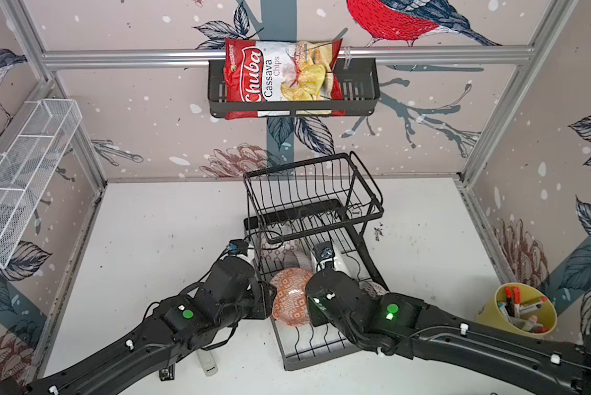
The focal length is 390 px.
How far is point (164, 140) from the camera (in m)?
1.17
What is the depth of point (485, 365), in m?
0.47
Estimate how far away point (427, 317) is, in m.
0.53
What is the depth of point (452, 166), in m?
1.25
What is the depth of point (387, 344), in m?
0.53
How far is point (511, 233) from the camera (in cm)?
106.1
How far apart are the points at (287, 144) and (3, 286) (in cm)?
81.8
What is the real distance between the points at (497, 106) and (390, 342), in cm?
85.6
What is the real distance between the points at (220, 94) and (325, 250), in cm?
50.0
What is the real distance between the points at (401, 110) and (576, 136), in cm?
41.3
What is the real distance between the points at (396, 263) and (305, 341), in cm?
35.0
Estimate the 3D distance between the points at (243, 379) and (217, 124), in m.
0.69
